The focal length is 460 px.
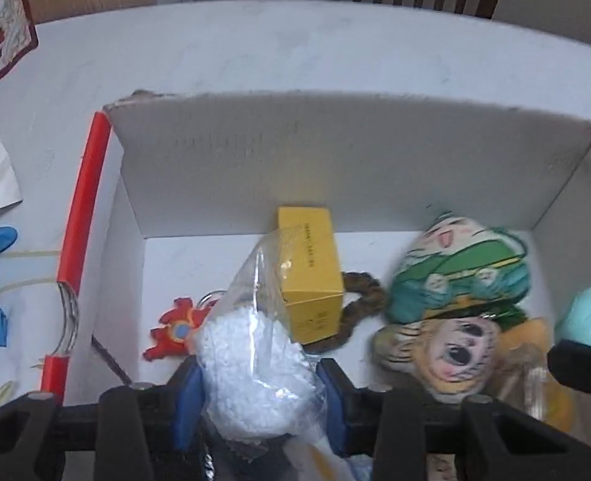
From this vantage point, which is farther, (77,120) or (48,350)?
(77,120)

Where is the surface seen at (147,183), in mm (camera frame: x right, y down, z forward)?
(-80, -32, 241)

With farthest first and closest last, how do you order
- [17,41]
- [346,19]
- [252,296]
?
[346,19], [17,41], [252,296]

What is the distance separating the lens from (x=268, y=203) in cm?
26.7

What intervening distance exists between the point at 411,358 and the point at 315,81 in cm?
26.0

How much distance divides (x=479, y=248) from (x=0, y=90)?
1.403 feet

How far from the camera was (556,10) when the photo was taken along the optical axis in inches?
43.53

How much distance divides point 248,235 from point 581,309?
0.656 ft

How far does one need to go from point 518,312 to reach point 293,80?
26.1 cm

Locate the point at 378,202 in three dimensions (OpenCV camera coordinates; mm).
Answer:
(50, -23, 274)

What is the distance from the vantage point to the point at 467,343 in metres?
0.20

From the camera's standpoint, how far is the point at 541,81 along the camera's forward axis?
0.43 metres

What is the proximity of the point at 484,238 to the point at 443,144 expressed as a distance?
0.06m

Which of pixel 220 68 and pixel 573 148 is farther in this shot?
pixel 220 68

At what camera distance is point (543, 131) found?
0.750 feet

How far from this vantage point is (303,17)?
17.39 inches

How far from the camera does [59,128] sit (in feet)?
1.10

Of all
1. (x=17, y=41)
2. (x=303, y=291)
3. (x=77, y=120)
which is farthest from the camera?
(x=17, y=41)

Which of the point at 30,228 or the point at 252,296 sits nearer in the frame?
the point at 252,296

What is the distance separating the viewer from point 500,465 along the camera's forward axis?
6.4 centimetres

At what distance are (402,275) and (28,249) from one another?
0.786 ft

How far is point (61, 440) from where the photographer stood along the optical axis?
0.08 m

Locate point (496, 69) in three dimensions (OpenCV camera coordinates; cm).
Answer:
(21.0, -17.7, 42.5)
